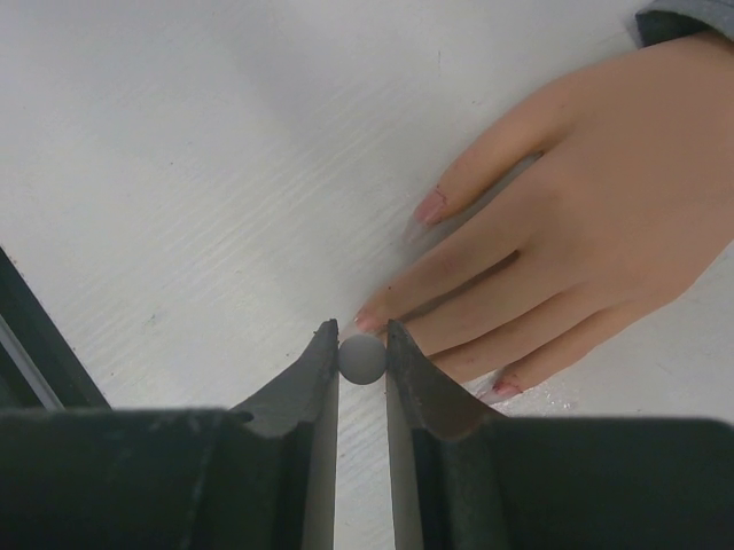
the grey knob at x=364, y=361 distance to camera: 13.1 centimeters.
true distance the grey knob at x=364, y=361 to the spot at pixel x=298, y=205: 8.5 centimeters.
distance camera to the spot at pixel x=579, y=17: 17.1 centimeters.
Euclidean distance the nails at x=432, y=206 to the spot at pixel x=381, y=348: 6.5 centimeters.
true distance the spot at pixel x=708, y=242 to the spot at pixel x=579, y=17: 9.7 centimeters.
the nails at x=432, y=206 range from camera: 17.1 centimeters.
